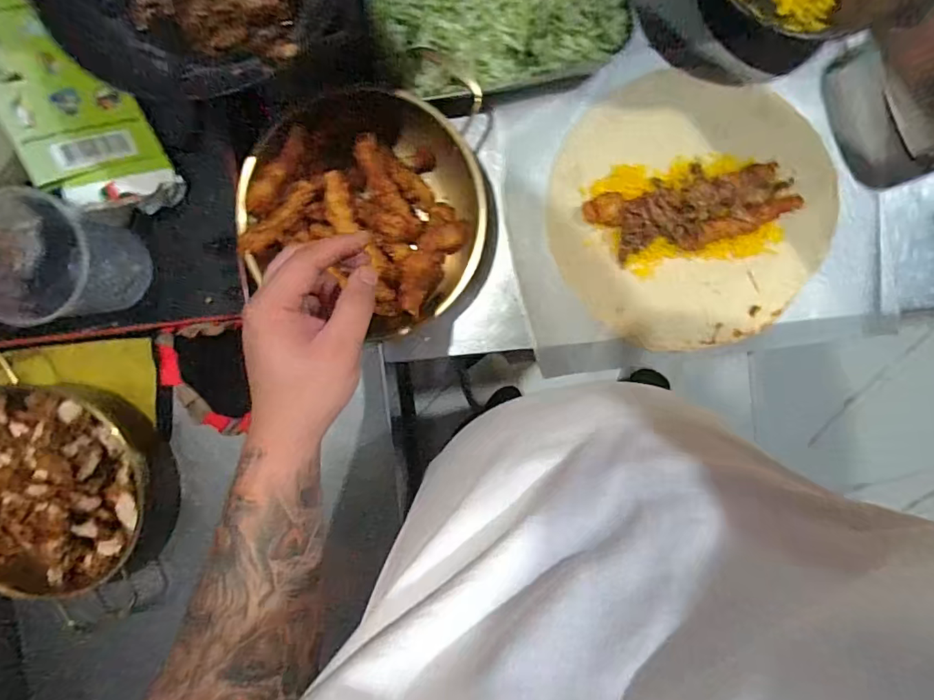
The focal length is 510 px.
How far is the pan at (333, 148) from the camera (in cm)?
48.9
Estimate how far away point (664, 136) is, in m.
0.464
